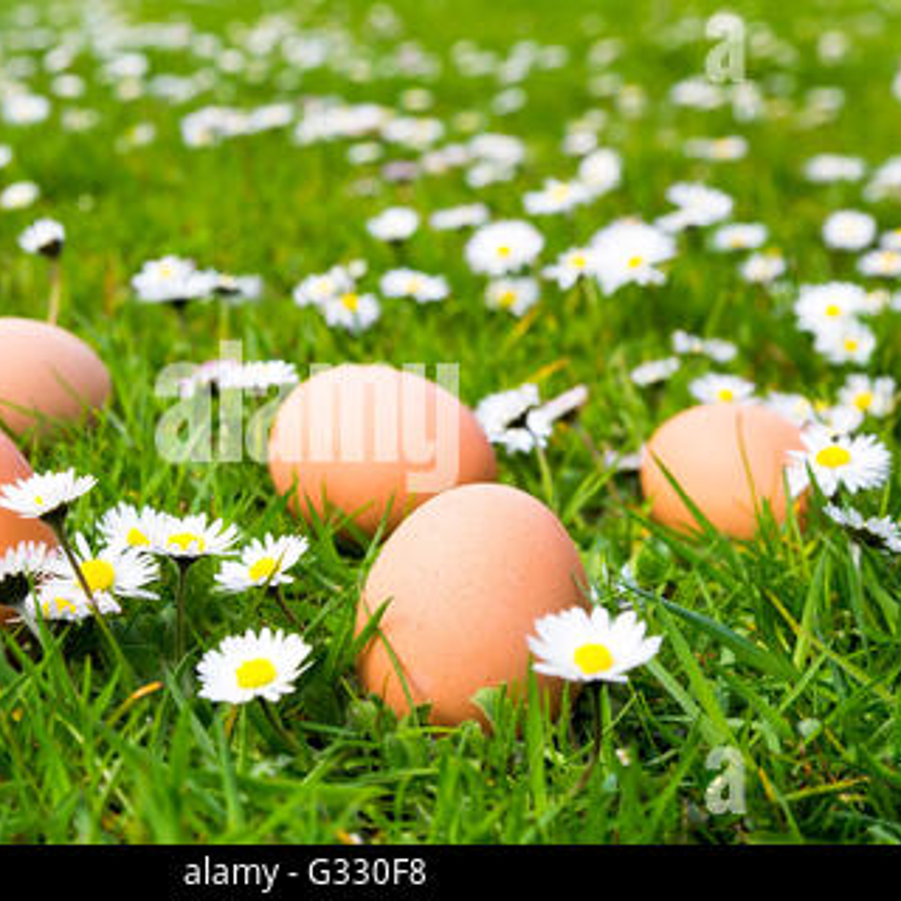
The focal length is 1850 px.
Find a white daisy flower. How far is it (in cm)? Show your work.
Pixel: (589, 646)
Edges: (527, 646), (660, 643)
Size in pixels = sqrt((660 - 527)^2 + (646 - 643)^2) = 133 px
Actual size ≈ 2.4 cm
Depth = focal length * actual size / size in pixels = 1850 * 2.4 / 133 = 33.4 cm
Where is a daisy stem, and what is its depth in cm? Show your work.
Pixel: (94, 606)
Edges: (57, 525), (133, 679)
Size in pixels = sqrt((133 - 57)^2 + (679 - 525)^2) = 172 px
Actual size ≈ 3.3 cm
Depth = focal length * actual size / size in pixels = 1850 * 3.3 / 172 = 35.5 cm
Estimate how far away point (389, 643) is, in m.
0.36
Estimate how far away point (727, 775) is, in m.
0.34
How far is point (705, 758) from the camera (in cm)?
35.3
